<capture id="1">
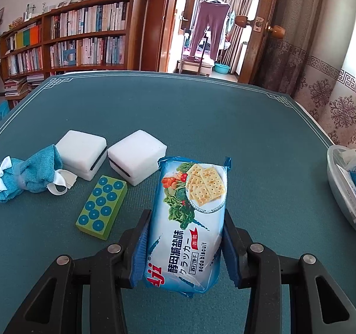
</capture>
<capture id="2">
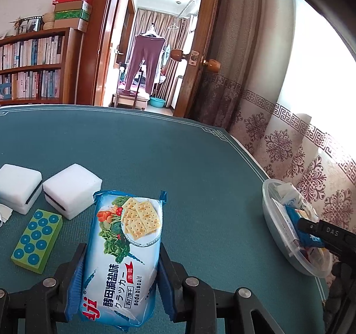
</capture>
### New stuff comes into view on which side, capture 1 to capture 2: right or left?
right

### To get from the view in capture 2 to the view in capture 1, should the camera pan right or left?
left

